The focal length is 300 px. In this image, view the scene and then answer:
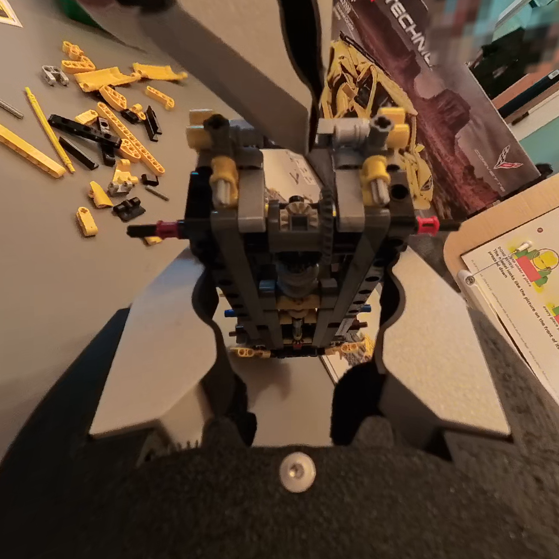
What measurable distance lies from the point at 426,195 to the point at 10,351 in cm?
49.7

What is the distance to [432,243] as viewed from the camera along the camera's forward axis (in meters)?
1.144

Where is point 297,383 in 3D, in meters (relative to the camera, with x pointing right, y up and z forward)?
(0.022, -0.107, 0.321)

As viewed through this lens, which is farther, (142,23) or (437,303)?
(437,303)

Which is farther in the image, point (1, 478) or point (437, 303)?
point (437, 303)

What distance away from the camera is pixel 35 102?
268 mm

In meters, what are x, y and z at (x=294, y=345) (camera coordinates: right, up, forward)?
(0.012, -0.043, 0.204)

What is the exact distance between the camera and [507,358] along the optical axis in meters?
0.070

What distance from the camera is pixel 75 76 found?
0.301m

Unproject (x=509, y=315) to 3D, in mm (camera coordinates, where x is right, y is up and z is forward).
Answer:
(317, -48, 390)

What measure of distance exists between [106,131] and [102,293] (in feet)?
0.534

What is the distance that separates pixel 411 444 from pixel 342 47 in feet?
1.792

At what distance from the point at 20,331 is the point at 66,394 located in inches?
7.00

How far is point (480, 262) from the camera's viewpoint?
40.4 cm

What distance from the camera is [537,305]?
379mm

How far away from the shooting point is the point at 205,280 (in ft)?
0.341

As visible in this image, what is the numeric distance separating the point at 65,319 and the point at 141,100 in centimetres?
26.8

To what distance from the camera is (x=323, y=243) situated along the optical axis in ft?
0.348

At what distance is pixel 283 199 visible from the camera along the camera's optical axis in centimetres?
43.9

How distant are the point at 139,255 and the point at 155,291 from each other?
0.194 m
